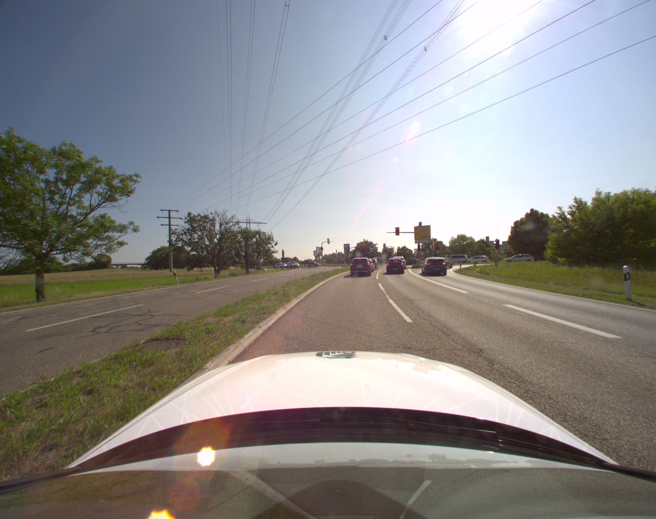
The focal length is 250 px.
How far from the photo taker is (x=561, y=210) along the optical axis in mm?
25286

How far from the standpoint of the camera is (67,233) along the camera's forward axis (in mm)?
10507

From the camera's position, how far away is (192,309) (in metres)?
7.46

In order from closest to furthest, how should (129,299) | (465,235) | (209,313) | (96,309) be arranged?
(209,313) → (96,309) → (129,299) → (465,235)

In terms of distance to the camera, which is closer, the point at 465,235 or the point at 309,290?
the point at 309,290

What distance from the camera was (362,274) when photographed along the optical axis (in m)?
22.1

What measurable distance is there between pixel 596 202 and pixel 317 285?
26.3 metres

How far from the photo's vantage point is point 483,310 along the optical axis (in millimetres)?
6782

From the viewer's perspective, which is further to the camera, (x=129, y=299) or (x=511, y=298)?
(x=129, y=299)

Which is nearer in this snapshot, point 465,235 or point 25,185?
point 25,185

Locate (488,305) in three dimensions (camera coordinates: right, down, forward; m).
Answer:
(4.80, 1.43, 7.55)

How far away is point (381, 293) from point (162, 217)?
230 feet

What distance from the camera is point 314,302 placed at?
27.5 ft

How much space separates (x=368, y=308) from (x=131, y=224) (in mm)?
13996

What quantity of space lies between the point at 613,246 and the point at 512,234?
1203 inches

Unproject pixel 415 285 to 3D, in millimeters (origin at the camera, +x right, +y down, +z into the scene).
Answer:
(4468, 1454, 13297)

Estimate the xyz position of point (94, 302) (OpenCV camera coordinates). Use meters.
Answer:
(-8.89, 1.64, 9.17)

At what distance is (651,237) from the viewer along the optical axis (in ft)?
68.8

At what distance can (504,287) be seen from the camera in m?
11.8

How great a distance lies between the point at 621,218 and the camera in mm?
20465

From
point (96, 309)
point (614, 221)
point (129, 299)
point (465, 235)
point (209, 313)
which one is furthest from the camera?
point (465, 235)

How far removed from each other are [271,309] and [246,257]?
1019 inches

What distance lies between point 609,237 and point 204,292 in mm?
33760
